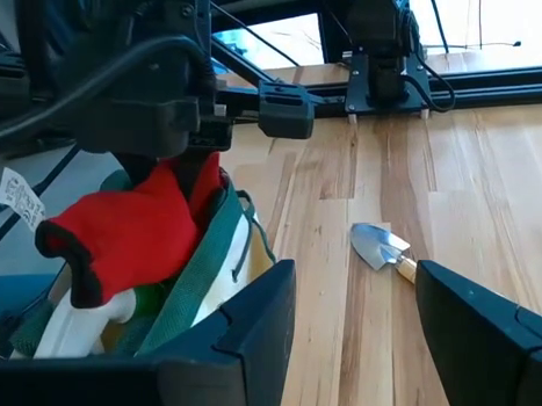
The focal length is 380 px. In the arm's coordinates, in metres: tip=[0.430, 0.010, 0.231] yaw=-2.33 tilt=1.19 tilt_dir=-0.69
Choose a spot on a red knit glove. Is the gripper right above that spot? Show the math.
Red knit glove: at (135, 233)
Going straight down, the gripper lands: below the image
Gap right in the image ≈ -0.131 m
Gap up in the image ≈ 0.081 m
Image right, in the arm's axes = (cos(yaw), sin(yaw)) = (cos(-2.33), sin(-2.33)) = (-0.688, -0.725)
Image up, in the arm's axes = (-sin(yaw), cos(yaw)) = (0.725, -0.688)
Move = gap right × image right + gap up × image up = -0.131 × (-0.688, -0.725) + 0.081 × (0.725, -0.688) = (0.149, 0.039) m
Goal = tip + move = (0.430, 0.010) + (0.149, 0.039) = (0.579, 0.049) m
Distance to move = √(0.149² + 0.039²) = 0.154 m
Lined up (within 0.02 m)? 0.154 ≥ 0.02, so no
